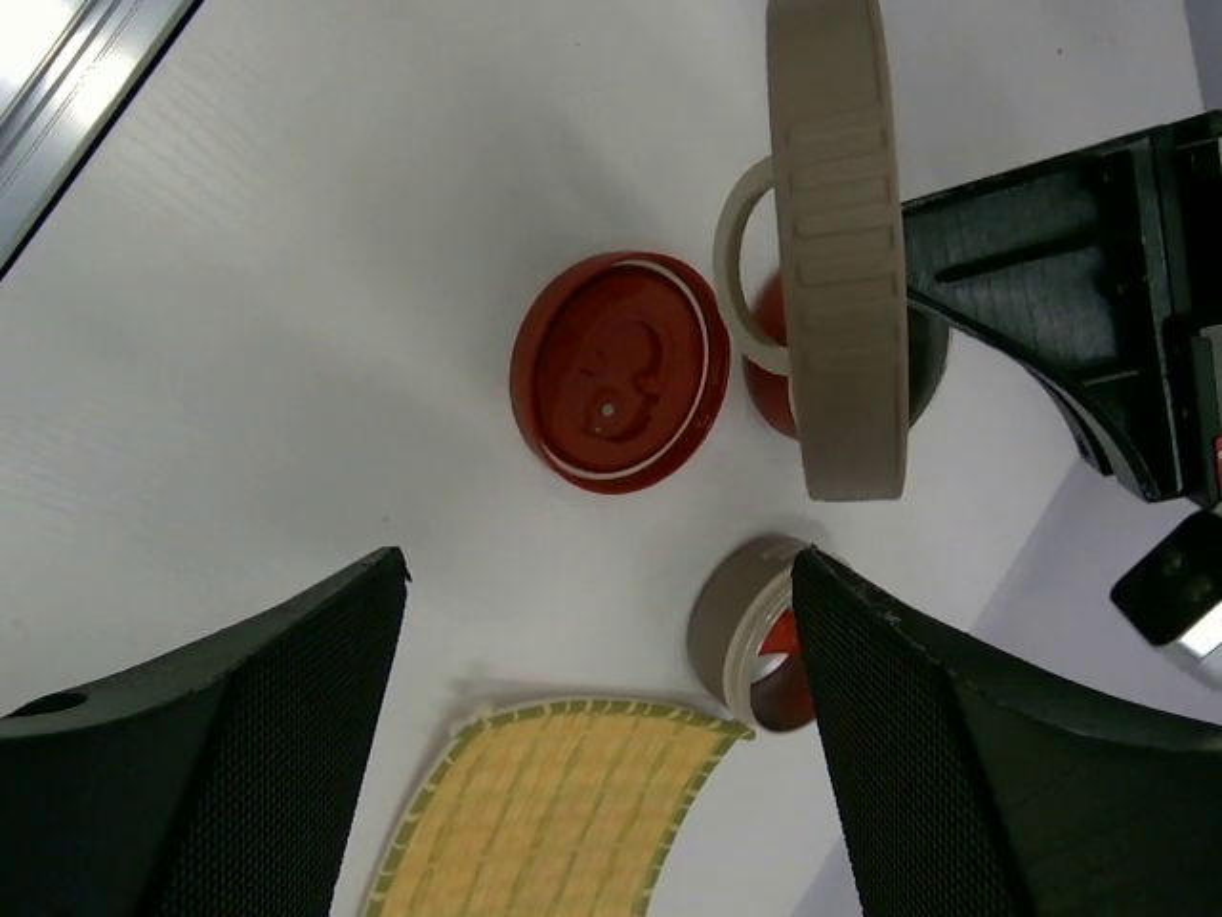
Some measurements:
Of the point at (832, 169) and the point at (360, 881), the point at (360, 881) is lower.
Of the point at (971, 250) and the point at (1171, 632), the point at (1171, 632) is higher.
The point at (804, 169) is 20 centimetres above the tabletop.
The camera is 30 centimetres above the tabletop.
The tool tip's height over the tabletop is 19 centimetres.
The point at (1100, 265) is 20 centimetres above the tabletop.
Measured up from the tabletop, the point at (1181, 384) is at 22 centimetres.
